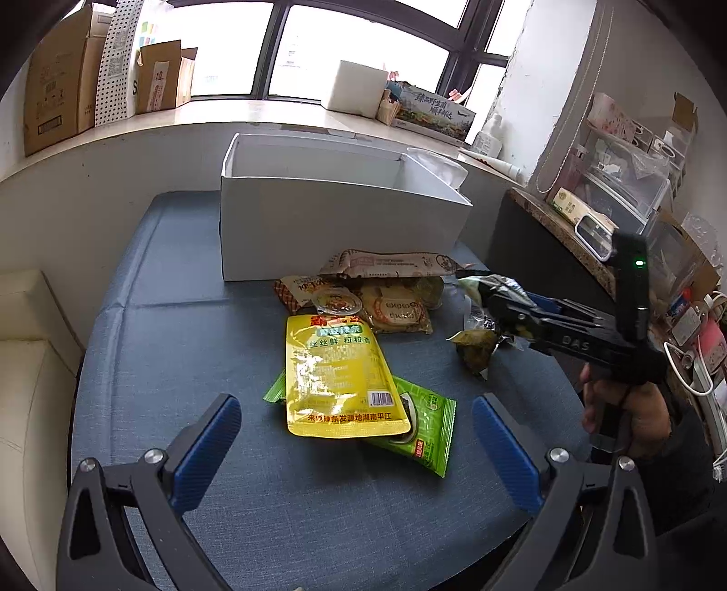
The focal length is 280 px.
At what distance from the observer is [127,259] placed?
26.1 centimetres

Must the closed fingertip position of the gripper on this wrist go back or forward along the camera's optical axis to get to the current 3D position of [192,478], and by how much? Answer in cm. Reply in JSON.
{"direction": "back", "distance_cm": 6.7}

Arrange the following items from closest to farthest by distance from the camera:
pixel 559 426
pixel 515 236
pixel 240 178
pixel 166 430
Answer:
pixel 166 430, pixel 240 178, pixel 559 426, pixel 515 236

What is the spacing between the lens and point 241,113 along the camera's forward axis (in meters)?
0.433

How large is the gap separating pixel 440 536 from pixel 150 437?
235mm

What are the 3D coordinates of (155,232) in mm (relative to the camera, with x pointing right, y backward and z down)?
(-291, -310, -119)

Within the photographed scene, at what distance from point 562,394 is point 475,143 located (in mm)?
826

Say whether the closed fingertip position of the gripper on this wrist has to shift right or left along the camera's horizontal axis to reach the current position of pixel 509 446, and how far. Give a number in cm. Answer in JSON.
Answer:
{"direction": "right", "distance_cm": 5.0}

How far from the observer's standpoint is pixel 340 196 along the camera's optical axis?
25.1 cm

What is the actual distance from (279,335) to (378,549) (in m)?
0.203

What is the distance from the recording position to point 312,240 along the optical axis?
0.280 meters

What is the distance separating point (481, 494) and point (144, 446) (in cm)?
27.7

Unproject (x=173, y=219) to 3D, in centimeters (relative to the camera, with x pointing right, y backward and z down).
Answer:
(-28.2, -33.9, -14.5)

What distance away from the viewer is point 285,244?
0.898 feet

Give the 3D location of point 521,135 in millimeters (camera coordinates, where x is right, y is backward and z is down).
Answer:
(506, -624, -558)

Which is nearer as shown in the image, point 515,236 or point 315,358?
point 315,358

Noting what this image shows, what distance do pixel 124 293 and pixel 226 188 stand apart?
0.168 metres

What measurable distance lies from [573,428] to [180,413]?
43.1cm

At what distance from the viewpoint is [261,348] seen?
0.239 m

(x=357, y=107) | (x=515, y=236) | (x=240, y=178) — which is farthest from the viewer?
(x=515, y=236)

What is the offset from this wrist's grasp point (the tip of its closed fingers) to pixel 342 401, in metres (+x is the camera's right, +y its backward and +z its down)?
(-0.012, -0.063, 0.027)

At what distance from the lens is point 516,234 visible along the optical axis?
0.800m

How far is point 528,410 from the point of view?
10.48 inches

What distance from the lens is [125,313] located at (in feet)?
0.698

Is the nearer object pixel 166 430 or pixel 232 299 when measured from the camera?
pixel 166 430

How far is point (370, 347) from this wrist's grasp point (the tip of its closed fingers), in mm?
101

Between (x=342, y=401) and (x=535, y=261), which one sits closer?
(x=342, y=401)
